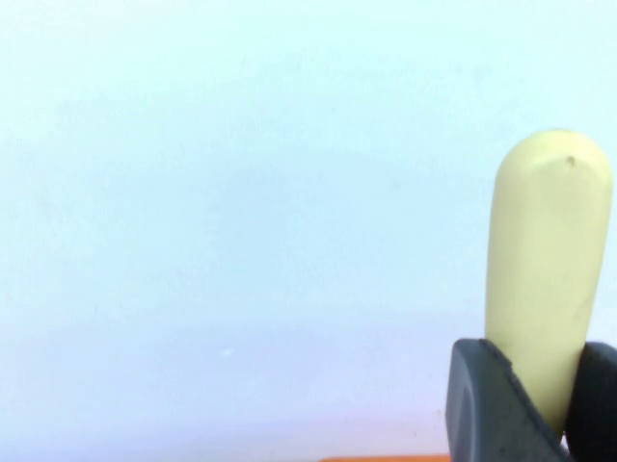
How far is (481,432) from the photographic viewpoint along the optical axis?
79 mm

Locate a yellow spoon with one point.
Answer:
(544,279)

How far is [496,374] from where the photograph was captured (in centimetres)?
9.4

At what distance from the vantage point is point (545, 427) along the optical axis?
0.080m

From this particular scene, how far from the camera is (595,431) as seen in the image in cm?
10.3

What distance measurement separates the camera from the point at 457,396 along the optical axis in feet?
0.342

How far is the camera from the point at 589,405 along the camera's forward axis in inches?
4.13

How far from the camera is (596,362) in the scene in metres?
0.103

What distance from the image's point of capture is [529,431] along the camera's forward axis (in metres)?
0.079
